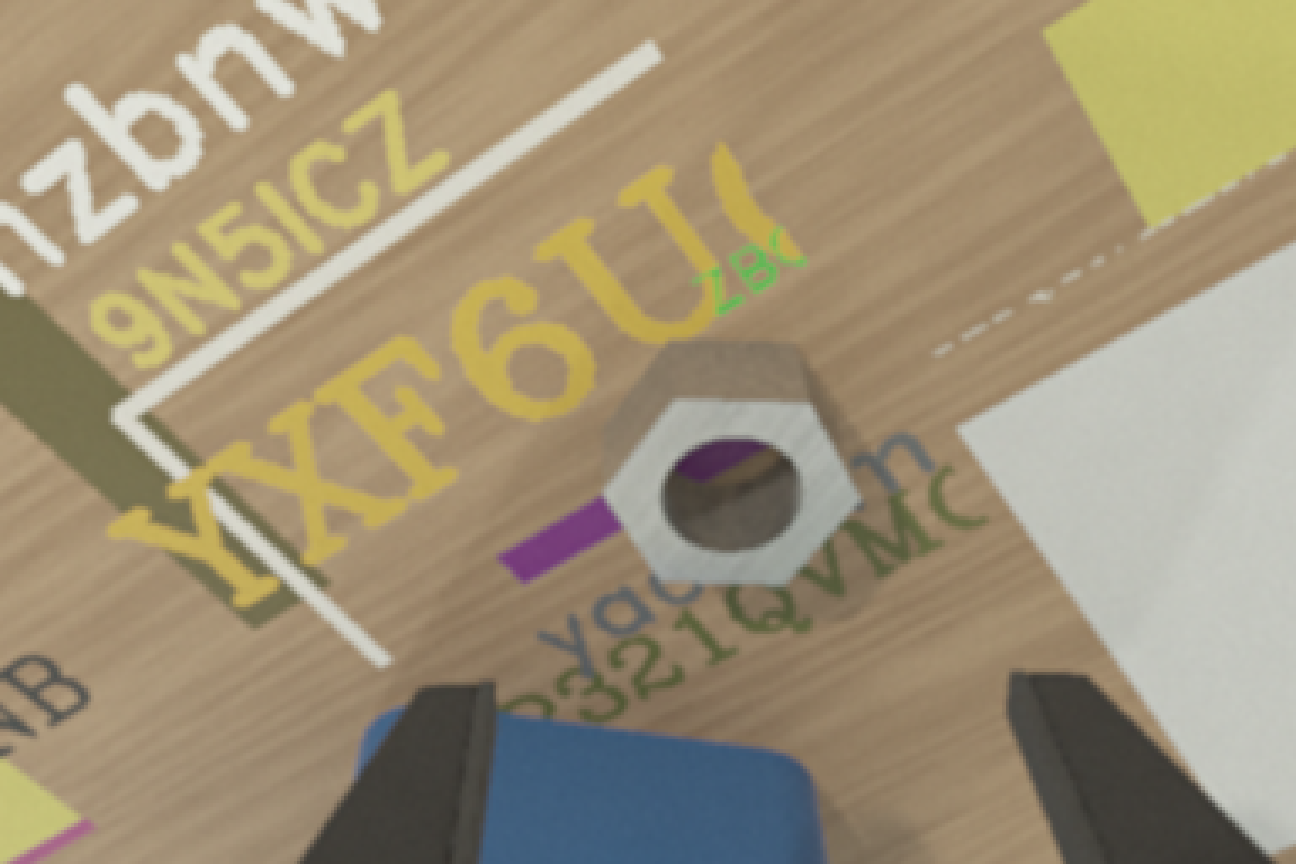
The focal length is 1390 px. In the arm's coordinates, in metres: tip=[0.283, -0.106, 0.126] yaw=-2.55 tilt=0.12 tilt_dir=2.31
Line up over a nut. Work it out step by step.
Nut: at (737, 514)
Spot straight below the gripper: (701, 319)
Error right in the picture ≈ 0.005 m
Error up in the picture ≈ -0.030 m
Picture right, in the arm's axes = (cos(yaw), sin(yaw)) = (cos(-2.55), sin(-2.55)) = (-0.830, -0.558)
Picture up, in the arm's axes = (-sin(yaw), cos(yaw)) = (0.558, -0.830)
Move = error right · picture right + error up · picture up = 0.005 · (-0.830, -0.558) + (-0.030) · (0.558, -0.830) = (-0.021, 0.022) m
New position = tip + move = (0.283, -0.106) + (-0.021, 0.022) = (0.262, -0.084) m
Length of the move = √((-0.021)² + 0.022²) = 0.030 m
Lined up already (within 0.02 m)? 0.030 ≥ 0.02, so no
